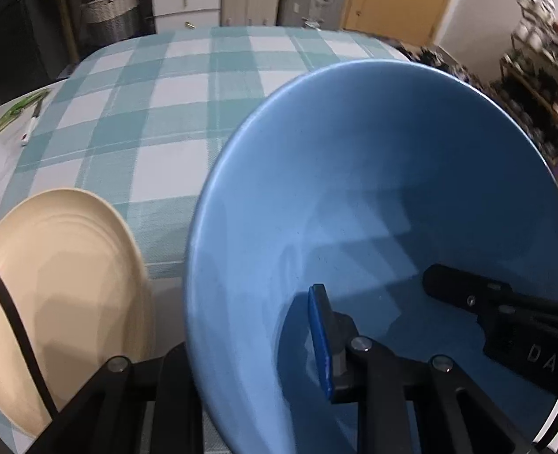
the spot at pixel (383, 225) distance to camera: 14.4 cm
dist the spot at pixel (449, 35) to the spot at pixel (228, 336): 271.3 cm
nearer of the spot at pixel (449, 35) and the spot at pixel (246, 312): the spot at pixel (246, 312)
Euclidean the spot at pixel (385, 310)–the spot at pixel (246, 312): 9.0 cm
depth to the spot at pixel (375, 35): 169.3 cm
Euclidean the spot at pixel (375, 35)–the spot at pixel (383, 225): 230.8 cm
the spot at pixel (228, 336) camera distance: 7.1 cm
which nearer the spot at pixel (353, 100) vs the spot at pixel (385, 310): the spot at pixel (353, 100)
